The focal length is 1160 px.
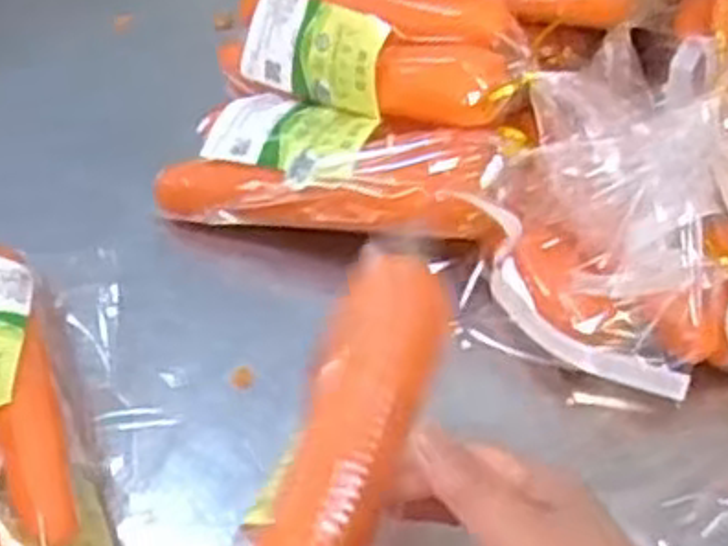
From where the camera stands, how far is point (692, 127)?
1.740 ft

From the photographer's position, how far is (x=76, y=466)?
1.874 ft

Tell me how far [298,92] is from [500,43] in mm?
121

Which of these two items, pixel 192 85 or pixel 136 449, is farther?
pixel 192 85

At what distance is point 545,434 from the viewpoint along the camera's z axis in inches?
25.36

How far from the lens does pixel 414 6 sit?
0.64m

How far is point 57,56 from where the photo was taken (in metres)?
0.77

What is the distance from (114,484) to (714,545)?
30.3 centimetres

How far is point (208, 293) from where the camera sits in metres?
0.66

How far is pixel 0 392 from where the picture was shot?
56.5cm

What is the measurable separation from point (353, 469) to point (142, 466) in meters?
0.20

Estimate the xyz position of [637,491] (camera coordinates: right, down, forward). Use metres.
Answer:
(0.144, 0.115, 0.616)

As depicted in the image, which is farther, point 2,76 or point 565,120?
point 2,76

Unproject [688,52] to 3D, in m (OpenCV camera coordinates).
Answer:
(0.156, -0.107, 0.565)

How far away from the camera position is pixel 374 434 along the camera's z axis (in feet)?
1.46

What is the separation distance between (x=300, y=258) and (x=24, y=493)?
0.697 ft

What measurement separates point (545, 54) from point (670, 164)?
0.19 meters

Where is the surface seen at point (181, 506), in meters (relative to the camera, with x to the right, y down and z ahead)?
(-0.095, 0.120, 0.595)

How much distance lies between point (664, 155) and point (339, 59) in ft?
0.65

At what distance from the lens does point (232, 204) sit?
2.126ft

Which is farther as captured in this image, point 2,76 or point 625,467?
point 2,76
